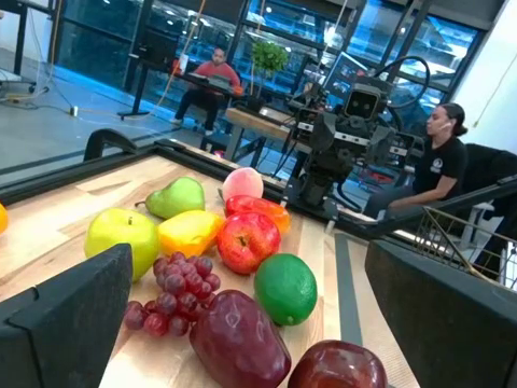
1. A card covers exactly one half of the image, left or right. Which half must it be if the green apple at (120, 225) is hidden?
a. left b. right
a. left
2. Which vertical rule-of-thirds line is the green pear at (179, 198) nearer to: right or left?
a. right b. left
b. left
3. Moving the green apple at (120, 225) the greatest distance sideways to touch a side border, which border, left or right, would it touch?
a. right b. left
a. right
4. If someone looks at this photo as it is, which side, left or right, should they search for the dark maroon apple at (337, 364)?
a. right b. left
a. right
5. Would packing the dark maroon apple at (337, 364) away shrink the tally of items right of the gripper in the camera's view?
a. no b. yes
b. yes
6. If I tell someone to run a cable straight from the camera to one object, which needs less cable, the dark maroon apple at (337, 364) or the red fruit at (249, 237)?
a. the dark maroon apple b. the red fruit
a. the dark maroon apple
